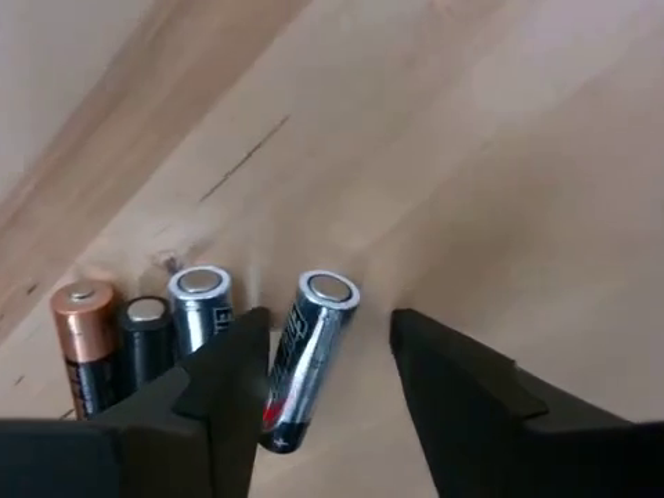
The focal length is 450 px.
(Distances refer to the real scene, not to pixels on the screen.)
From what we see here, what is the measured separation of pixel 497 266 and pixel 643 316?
0.04 meters

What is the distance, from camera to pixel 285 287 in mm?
104

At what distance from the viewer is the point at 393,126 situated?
0.280 feet

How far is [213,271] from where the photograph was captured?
0.10 metres

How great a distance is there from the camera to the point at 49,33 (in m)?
0.08

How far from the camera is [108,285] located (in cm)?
10.5

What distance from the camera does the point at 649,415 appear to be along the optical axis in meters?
0.12

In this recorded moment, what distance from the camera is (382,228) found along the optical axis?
9.5cm

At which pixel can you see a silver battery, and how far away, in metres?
(306,361), 0.099 metres

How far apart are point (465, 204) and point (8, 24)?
0.309ft

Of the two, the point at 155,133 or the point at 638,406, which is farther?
the point at 638,406

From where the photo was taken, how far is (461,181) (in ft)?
0.29

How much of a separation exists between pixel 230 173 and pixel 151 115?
0.063 ft

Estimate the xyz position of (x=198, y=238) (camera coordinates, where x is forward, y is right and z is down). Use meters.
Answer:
(0.099, -0.030, -0.002)

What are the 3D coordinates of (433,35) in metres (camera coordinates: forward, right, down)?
(0.078, 0.017, -0.036)

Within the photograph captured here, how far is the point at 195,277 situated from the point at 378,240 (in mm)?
41
